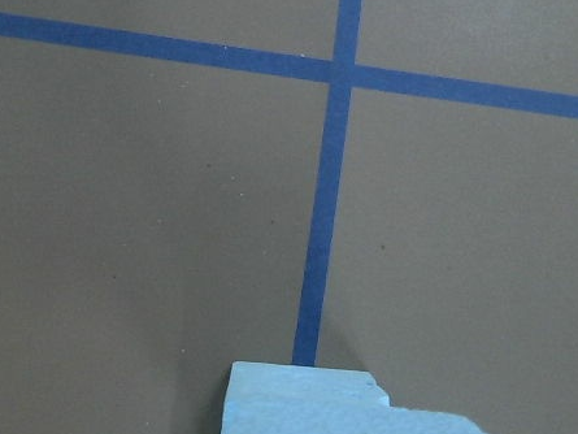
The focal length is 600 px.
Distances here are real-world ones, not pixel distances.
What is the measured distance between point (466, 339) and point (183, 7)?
7.29 inches

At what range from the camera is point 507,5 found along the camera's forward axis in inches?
10.27

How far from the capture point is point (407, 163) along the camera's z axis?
257mm

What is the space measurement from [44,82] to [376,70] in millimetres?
139

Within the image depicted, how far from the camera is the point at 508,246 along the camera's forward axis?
25.6 centimetres

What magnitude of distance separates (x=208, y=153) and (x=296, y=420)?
145mm

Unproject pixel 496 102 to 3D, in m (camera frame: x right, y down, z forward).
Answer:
(0.090, -0.050, 0.259)

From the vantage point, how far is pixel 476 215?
10.09 inches

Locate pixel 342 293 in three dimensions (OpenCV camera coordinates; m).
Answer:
(0.022, 0.032, 0.253)

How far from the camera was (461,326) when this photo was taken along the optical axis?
9.98 inches

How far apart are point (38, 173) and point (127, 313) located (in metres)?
0.069

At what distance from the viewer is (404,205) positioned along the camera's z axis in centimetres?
25.6

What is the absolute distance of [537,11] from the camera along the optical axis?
26.1cm

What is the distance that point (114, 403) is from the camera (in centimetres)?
24.9

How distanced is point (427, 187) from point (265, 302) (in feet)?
0.277

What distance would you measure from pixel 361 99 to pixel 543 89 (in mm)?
79

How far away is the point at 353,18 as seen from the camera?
259 mm

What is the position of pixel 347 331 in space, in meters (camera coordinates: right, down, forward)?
(0.025, 0.048, 0.253)
